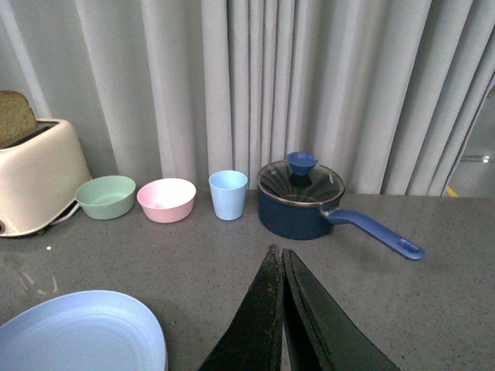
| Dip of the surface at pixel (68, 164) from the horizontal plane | 86° |
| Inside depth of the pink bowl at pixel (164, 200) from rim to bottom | 38mm |
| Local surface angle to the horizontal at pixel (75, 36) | 90° |
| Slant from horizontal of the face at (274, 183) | 3° |
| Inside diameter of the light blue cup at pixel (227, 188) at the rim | 72mm |
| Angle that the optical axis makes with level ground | 30° |
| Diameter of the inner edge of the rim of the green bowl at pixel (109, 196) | 110mm |
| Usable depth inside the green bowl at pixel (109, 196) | 34mm |
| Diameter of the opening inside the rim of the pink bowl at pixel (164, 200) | 107mm |
